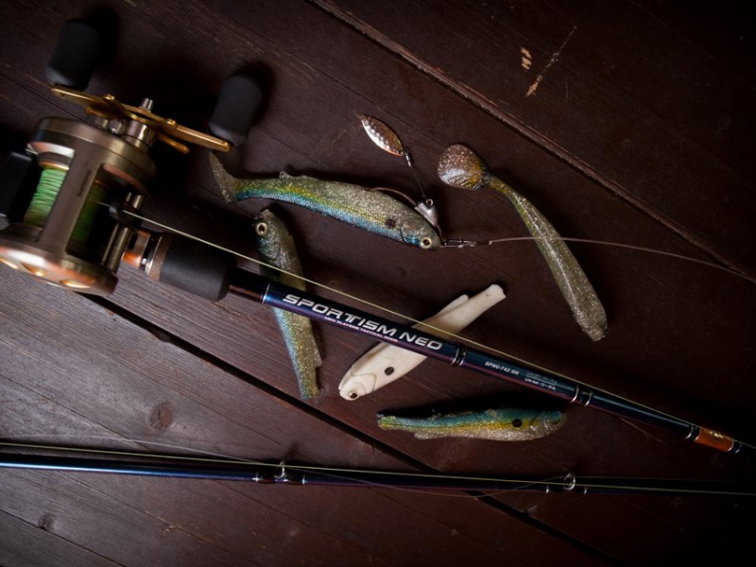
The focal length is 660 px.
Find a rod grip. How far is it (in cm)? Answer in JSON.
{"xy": [191, 266], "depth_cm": 32.1}
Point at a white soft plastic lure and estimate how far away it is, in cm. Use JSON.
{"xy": [404, 359], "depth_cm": 38.1}
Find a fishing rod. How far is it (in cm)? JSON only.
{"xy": [266, 290], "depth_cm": 33.8}
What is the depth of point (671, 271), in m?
0.391
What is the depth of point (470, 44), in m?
0.362
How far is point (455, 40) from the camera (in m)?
0.361
